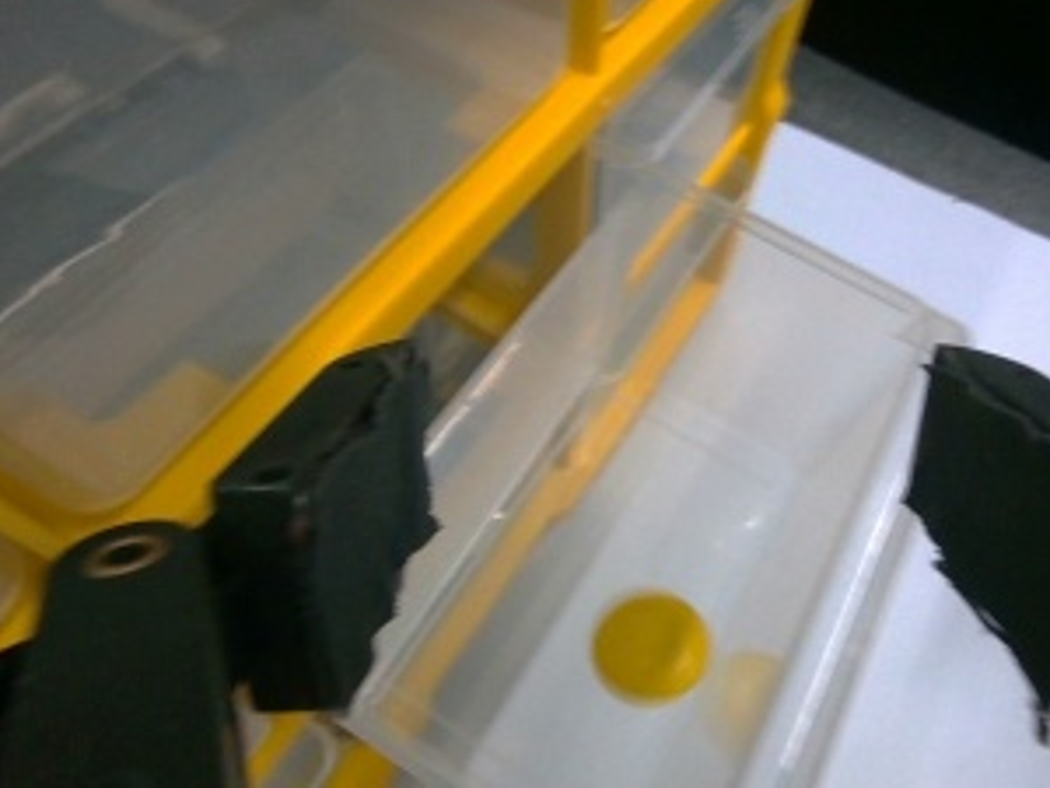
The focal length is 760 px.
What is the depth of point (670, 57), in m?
0.176
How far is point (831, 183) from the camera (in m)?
0.450
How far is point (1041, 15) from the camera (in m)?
1.194
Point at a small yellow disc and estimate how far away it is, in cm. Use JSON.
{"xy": [652, 646], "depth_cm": 17.7}
